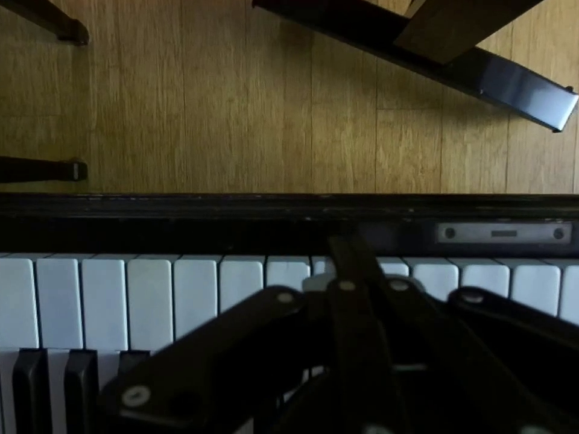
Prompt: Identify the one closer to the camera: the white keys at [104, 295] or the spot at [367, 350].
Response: The spot at [367, 350].

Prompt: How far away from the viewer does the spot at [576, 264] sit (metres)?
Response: Approx. 0.221 metres.

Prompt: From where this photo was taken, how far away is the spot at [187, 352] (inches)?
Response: Approx. 3.8 inches.

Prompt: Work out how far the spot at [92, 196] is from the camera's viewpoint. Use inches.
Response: Approx. 10.3 inches.

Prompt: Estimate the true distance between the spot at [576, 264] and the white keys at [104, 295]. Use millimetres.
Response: Approx. 232 millimetres.

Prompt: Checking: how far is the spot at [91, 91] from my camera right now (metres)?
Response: Approx. 0.927 metres.

